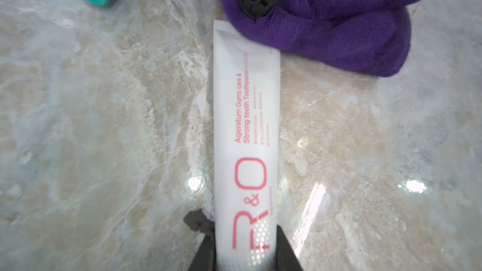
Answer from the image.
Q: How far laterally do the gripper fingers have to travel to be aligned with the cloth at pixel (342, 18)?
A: 6.6cm right
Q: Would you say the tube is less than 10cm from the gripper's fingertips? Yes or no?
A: yes
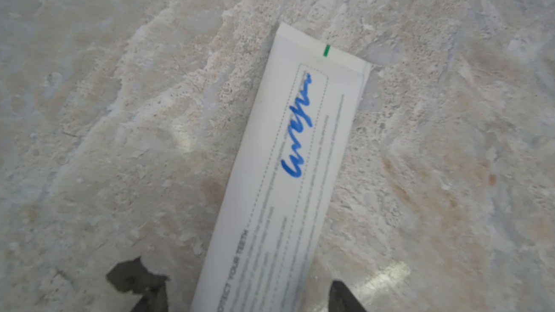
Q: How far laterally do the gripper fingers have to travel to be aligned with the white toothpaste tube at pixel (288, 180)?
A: 1.5cm right
